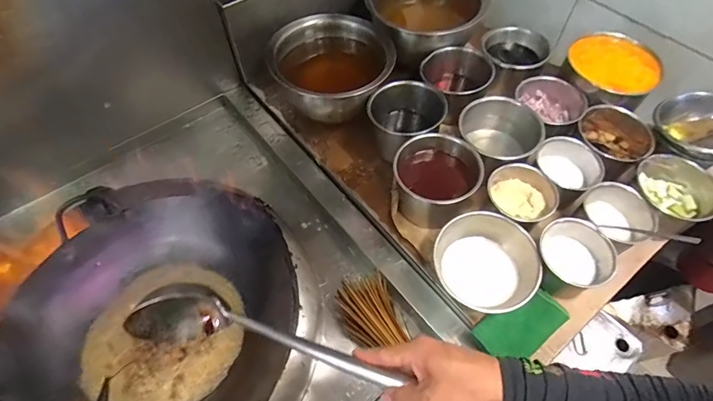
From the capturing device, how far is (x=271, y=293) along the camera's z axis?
718 mm

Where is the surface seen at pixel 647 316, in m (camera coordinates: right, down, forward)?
(0.802, 0.318, 1.087)

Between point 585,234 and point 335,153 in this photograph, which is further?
point 335,153

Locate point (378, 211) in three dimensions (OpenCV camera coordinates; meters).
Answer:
(0.046, 0.022, 0.810)

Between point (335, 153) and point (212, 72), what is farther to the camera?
point (212, 72)

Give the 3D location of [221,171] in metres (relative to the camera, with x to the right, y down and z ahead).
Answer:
(-0.348, -0.075, 1.026)

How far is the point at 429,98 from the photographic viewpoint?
95.0 cm

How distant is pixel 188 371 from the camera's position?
0.634 m

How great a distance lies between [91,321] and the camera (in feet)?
2.181

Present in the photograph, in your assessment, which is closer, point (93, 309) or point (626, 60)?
point (93, 309)

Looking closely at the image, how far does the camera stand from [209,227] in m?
0.706

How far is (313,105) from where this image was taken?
0.841 m

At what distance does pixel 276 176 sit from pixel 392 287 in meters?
0.401

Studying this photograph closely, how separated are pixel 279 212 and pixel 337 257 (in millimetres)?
186

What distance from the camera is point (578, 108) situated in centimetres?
82.5

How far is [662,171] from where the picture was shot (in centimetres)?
73.1

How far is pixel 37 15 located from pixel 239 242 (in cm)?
61.2

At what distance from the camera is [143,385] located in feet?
2.034

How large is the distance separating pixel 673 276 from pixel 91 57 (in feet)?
5.049

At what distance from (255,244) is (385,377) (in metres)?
0.369

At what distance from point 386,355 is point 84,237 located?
0.571 metres

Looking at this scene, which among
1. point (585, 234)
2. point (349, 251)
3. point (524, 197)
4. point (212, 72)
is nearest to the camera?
point (585, 234)

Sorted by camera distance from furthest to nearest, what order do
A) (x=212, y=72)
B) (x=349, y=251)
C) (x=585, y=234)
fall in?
1. (x=212, y=72)
2. (x=349, y=251)
3. (x=585, y=234)
